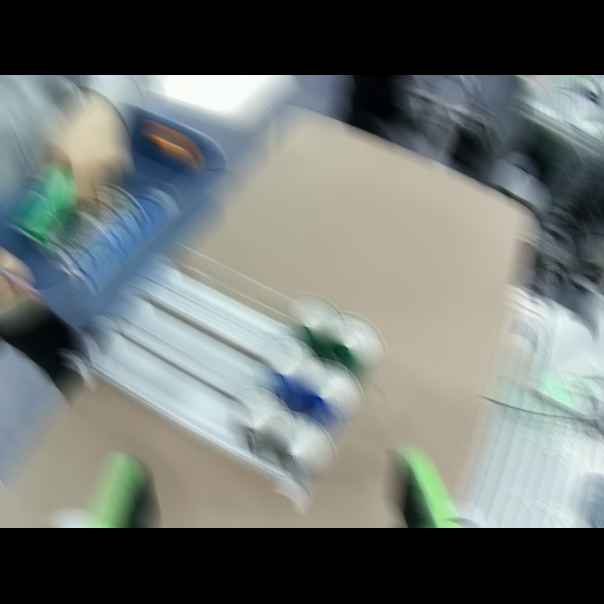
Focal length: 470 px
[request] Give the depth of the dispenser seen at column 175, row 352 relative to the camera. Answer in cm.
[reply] 69.0
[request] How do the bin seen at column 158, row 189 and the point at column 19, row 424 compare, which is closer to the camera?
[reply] bin seen at column 158, row 189
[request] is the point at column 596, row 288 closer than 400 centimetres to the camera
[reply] yep
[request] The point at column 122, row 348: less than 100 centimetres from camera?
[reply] yep
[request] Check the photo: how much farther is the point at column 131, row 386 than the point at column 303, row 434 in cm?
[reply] 12.5
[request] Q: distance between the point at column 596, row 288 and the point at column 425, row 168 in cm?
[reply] 162.0
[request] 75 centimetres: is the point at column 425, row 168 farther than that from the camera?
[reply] yep
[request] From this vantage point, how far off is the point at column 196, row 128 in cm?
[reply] 237.9
